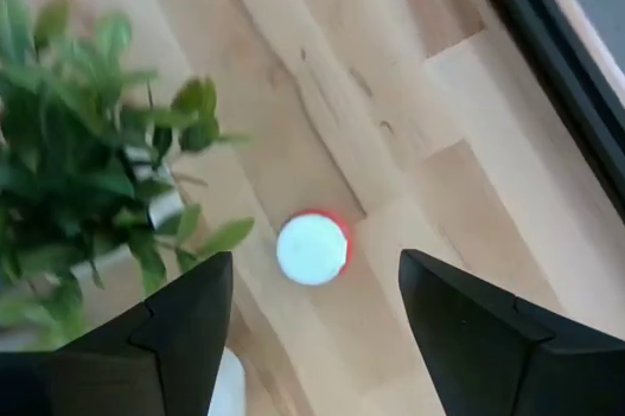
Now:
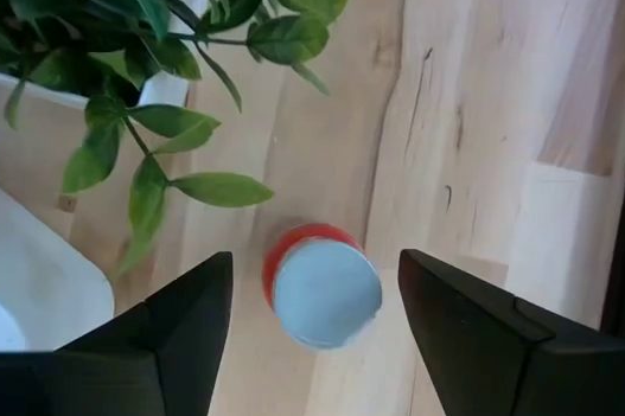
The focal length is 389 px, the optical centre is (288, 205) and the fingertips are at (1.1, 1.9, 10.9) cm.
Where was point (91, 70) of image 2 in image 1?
[120, 230]
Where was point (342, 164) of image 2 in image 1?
[303, 161]
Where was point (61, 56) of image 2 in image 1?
[100, 232]
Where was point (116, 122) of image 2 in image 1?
[150, 245]
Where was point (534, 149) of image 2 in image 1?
[419, 52]
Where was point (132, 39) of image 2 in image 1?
[123, 198]
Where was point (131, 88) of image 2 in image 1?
[144, 223]
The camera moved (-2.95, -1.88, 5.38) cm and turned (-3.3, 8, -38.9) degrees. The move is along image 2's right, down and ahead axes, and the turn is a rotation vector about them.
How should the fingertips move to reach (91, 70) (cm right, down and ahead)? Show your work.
In image 1: (120, 230)
Lens distortion: small
Corrected for the turn = (120, 230) rotated by (3.3, -8, 38.9) degrees = (85, 72)
Parallax in x = 85 - 91 = -6 px, too small to triangulate
Depth by eye ≈ 11.7 cm
Right of the camera = (x - centre x) · depth / focal length = (91 - 288) · 11.7 / 389 = -5.9 cm
Down from the camera = (y - centre y) · depth / focal length = (70 - 205) · 11.7 / 389 = -4.1 cm
From the fingertips = (right, down, depth) - fingertips = (-5.9, -4.1, 11.7) - (1.1, 1.9, 10.9) = (-7.0, -6.0, 0.8) cm
Is that point where the fingertips would close? no
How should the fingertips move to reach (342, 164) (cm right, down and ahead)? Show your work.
In image 1: (303, 161)
Lens distortion: small
Corrected for the turn = (303, 161) rotated by (3.3, -8, 38.9) degrees = (284, 141)
Parallax in x = 284 - 342 = -58 px
Pixels from centre = 284 - 288 = -4 px
Depth = (focal length · move right - pixels from centre · move ahead) / parallax = (389 · (-2.95) - (-4) · 5.38) / (-58) = (-1147.55 - (-21.52)) / (-58) = -1126.03 / (-58) = 19.4 cm
Right of the camera = (x - centre x) · depth / focal length = (342 - 288) · 19.4 / 389 = 2.7 cm
Down from the camera = (y - centre y) · depth / focal length = (164 - 205) · 19.4 / 389 = -2.0 cm
From the fingertips = (right, down, depth) - fingertips = (2.7, -2.0, 19.4) - (1.1, 1.9, 10.9) = (1.6, -3.9, 8.5) cm
Is that point where the fingertips would close? no
